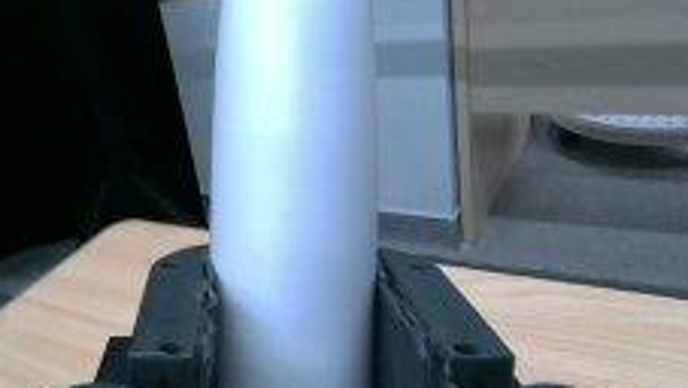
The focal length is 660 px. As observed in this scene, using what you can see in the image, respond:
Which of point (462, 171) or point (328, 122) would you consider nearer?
point (328, 122)

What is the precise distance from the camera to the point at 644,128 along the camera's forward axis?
1780mm

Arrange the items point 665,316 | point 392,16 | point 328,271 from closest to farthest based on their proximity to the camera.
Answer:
point 328,271, point 665,316, point 392,16

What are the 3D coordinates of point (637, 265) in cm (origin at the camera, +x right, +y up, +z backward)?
(58.8, -15.0, -144.4)

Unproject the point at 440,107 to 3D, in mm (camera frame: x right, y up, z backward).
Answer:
(194, 176, -1450)

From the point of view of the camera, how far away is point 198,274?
9.1 cm

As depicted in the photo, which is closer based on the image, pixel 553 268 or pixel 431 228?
pixel 553 268

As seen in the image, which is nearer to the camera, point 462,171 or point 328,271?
point 328,271

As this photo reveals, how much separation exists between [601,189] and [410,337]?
5.773 ft

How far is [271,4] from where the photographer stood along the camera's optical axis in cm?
9.0

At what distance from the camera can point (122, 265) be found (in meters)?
0.537

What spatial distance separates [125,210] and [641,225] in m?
1.121

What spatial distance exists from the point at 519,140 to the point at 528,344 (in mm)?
1593

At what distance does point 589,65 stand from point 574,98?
0.220ft

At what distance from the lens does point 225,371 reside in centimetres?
8.9

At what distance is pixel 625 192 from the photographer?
5.606 ft

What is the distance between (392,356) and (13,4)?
1.174 meters

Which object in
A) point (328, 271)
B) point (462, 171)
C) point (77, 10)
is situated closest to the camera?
point (328, 271)

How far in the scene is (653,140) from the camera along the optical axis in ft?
5.859

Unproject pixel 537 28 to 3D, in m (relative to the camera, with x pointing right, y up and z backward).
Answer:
(0.350, 0.301, -1.331)

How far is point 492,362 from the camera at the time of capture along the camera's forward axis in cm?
7.4

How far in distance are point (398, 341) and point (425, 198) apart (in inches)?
58.87

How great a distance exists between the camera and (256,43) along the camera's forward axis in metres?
0.090
